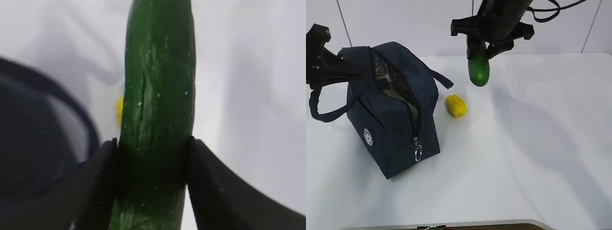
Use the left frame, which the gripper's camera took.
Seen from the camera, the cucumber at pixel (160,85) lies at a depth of ten centimetres.
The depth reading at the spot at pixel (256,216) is six centimetres.
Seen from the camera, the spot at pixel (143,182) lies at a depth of ten centimetres.
